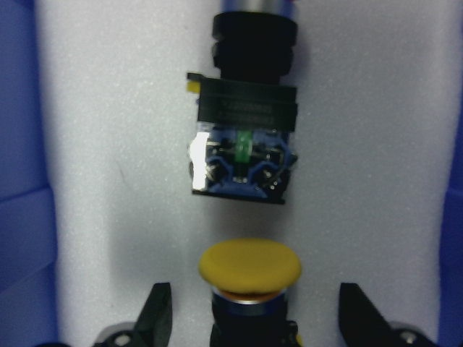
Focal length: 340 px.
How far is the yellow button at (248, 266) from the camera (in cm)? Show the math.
Real size: about 3.9 cm
Edges: (199, 266), (300, 266)
Size in pixels = 300 - 199 = 101 px
Depth = focal length * real size / size in pixels = 340 * 3.9 / 101 = 13.1 cm
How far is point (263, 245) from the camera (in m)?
0.141
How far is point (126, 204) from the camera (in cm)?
14.5
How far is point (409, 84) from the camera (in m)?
0.137
